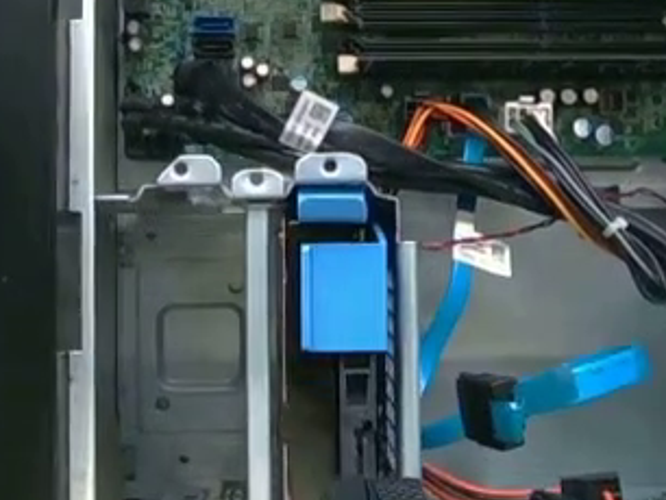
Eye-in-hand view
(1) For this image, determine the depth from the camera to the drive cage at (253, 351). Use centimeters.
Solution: ~21.3 cm.
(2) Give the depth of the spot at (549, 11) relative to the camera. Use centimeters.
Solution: ~34.4 cm.
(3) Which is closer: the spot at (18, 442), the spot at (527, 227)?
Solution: The spot at (18, 442).
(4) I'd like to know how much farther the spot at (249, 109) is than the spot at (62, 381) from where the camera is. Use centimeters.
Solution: ~9.2 cm.
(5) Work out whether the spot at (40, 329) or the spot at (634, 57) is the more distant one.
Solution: The spot at (634, 57).
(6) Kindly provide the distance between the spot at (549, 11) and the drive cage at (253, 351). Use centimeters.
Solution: ~20.7 cm.
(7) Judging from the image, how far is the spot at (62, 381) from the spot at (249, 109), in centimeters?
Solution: ~12.4 cm.
